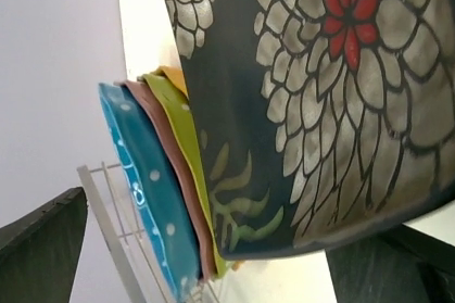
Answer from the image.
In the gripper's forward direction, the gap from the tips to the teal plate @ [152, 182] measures 0.087 m.
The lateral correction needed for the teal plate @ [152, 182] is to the left.
